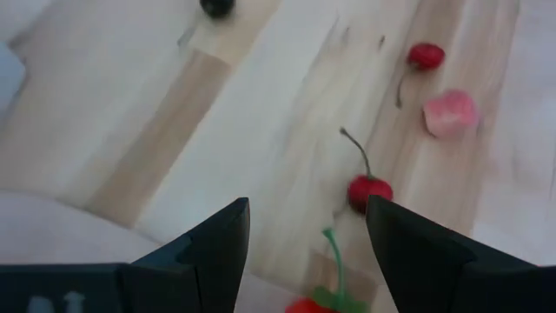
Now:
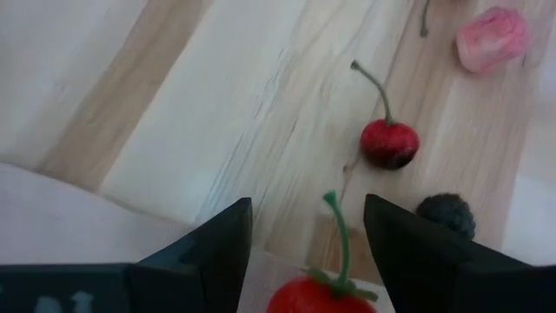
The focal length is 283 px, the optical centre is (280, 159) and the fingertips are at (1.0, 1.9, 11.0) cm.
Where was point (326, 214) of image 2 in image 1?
[319, 251]
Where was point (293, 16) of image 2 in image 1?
[295, 87]
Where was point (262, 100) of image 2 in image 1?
[268, 155]
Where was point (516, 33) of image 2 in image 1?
[466, 111]
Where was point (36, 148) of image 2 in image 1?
[85, 190]
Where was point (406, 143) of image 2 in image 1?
[382, 194]
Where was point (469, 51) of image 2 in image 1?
[433, 122]
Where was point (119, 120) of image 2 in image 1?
[154, 168]
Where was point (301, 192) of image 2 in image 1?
[299, 233]
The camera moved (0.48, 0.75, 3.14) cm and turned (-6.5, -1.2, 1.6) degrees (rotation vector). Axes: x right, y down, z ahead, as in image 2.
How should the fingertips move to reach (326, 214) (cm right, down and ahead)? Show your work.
Match in image 1: (319, 251)
Lens distortion: small
Without the rotation = (319, 251) rotated by (6.5, 1.2, -1.6) degrees = (326, 216)
Parallax in y = 216 - 214 = 2 px, too small to triangulate
Depth by eye ≈ 12.4 cm
Right of the camera = (x - centre x) × depth / focal length = (326 - 280) × 12.4 / 283 = 2.0 cm
Down from the camera = (y - centre y) × depth / focal length = (214 - 159) × 12.4 / 283 = 2.4 cm
From the fingertips = (right, down, depth) - fingertips = (2.0, 2.4, 12.4) - (1.0, 1.9, 11.0) = (1.0, 0.5, 1.4) cm
Between the fingers? maybe
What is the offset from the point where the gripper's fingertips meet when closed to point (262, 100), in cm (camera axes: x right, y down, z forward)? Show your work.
Match in image 1: (268, 155)
Lens distortion: small
Without the rotation = (268, 155) rotated by (6.5, 1.2, -1.6) degrees = (273, 123)
Parallax in y = 123 - 100 = 23 px
Pixels from centre = 123 - 159 = -36 px
Depth = (focal length × move down - pixels from centre × move ahead) / parallax = (283 × 0.75 - (-36) × 3.14) / 23 = (212.25 - (-113.04)) / 23 = 325.29 / 23 = 14.1 cm
Right of the camera = (x - centre x) × depth / focal length = (262 - 280) × 14.1 / 283 = -0.9 cm
Down from the camera = (y - centre y) × depth / focal length = (100 - 159) × 14.1 / 283 = -2.9 cm
From the fingertips = (right, down, depth) - fingertips = (-0.9, -2.9, 14.1) - (1.0, 1.9, 11.0) = (-1.9, -4.8, 3.1) cm
Between the fingers? no
